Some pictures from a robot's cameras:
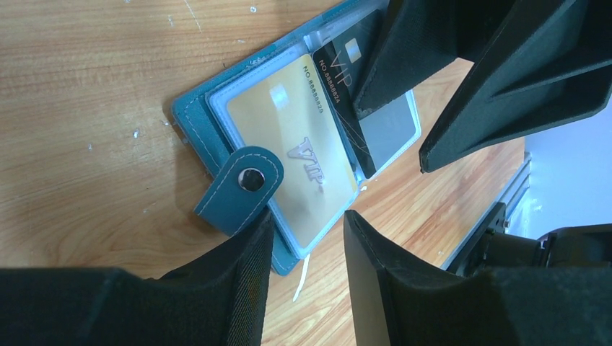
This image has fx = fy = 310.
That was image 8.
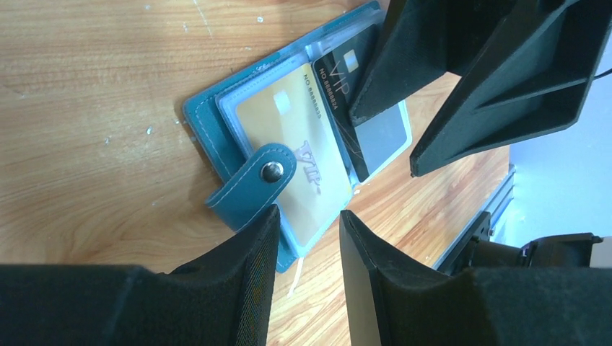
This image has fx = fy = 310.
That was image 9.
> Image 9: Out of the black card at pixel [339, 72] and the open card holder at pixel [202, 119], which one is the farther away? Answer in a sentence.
That would be the black card.
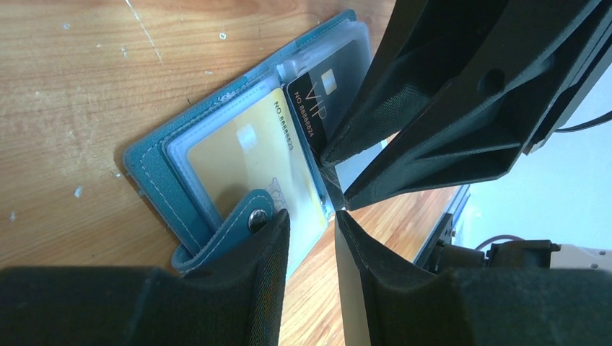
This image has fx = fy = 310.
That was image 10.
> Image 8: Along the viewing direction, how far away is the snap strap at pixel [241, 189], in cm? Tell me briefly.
About 12.8 centimetres.
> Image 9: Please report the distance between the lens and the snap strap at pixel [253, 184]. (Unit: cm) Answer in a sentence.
The camera is 13.1 centimetres from the snap strap at pixel [253, 184].
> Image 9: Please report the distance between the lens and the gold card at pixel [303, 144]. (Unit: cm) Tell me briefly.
Maybe 16.5 centimetres.
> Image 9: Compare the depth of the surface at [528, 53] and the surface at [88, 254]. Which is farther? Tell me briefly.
Looks like the surface at [528, 53].
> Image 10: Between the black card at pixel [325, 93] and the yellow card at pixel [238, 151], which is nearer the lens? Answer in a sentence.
It's the yellow card.
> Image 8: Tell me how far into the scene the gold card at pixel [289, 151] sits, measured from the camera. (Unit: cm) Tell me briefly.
Somewhere near 15.0 centimetres.
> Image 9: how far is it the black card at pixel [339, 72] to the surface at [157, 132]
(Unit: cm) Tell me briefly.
approx 10.3 centimetres
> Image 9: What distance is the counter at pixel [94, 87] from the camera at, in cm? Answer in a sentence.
It's 10.5 centimetres away.
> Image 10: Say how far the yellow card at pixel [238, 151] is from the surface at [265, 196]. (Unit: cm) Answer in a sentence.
The distance is about 2.3 centimetres.
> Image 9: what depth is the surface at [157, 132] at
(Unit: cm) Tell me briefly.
12.2 centimetres.
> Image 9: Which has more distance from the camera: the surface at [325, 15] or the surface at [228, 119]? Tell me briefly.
The surface at [325, 15].
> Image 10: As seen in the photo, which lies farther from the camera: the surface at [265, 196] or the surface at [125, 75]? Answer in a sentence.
The surface at [265, 196] is the more distant one.
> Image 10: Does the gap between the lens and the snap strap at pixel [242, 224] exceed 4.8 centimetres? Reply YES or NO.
YES
